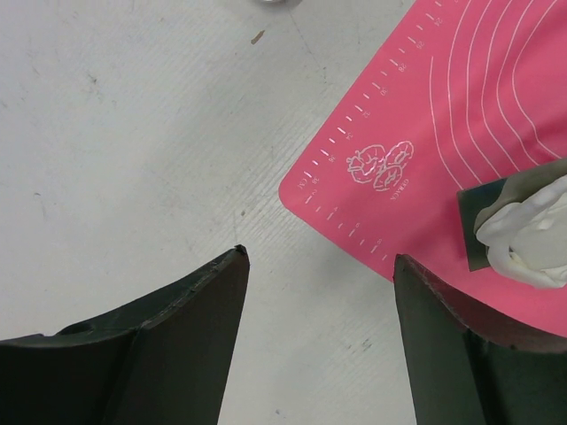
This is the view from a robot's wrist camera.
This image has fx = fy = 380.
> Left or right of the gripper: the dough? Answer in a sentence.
Relative to the end effector, the dough falls on the right.
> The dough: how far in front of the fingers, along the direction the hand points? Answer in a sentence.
In the gripper's forward direction, the gap from the tips to the dough measures 4.5 cm.
